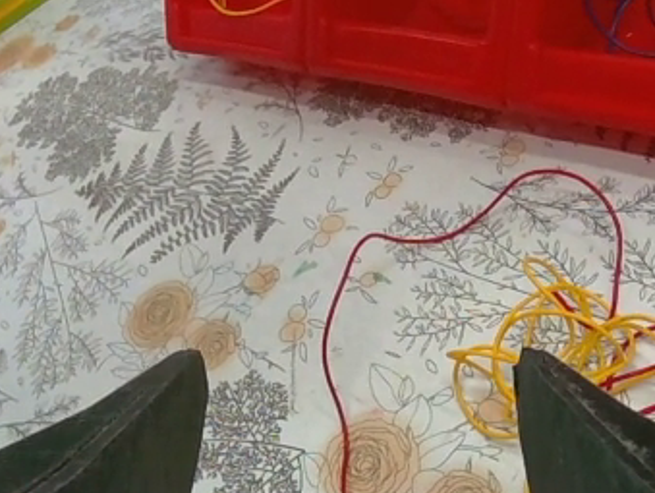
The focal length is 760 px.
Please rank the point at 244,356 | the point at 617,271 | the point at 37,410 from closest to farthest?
the point at 617,271
the point at 244,356
the point at 37,410

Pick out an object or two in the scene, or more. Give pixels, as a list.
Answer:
- red cable (327, 372)
- yellow cable (578, 350)

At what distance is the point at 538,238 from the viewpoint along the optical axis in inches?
12.66

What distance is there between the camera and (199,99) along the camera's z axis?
1.600ft

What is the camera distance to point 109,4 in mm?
619

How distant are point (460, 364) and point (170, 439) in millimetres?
193

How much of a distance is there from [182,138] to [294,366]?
19.5cm

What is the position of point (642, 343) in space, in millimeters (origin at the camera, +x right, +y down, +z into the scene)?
(117, 36, 274)

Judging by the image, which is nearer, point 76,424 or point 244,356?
point 76,424

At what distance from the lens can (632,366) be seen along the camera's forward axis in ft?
0.89

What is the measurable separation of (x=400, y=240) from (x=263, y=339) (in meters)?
0.08

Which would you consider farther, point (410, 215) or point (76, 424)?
point (410, 215)

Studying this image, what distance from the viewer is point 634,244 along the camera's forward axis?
0.988ft

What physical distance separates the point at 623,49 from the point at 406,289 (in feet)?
0.52

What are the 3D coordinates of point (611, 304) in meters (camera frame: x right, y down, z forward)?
(0.108, 0.022, 0.283)

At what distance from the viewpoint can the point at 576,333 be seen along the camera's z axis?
0.945 ft

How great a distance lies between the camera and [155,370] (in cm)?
13.1

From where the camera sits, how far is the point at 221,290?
1.243 feet
